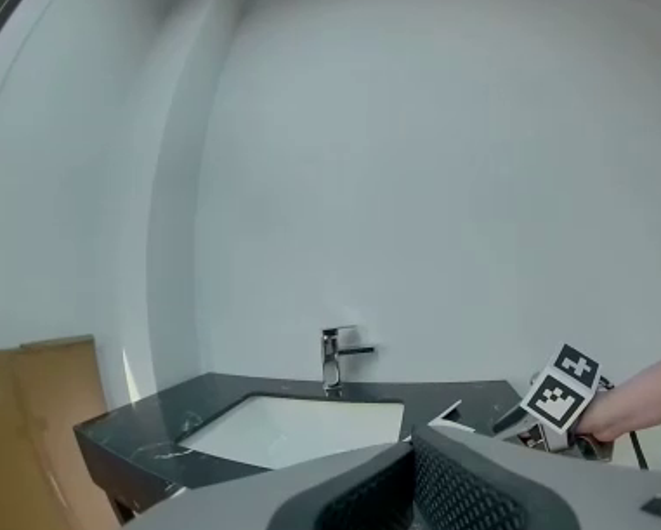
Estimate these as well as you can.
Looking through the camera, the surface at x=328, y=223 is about 0.782 meters away.
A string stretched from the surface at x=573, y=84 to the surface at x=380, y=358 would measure 1.136 meters.
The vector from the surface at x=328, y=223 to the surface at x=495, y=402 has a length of 0.654 meters.
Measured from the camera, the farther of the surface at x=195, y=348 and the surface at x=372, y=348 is the surface at x=195, y=348.
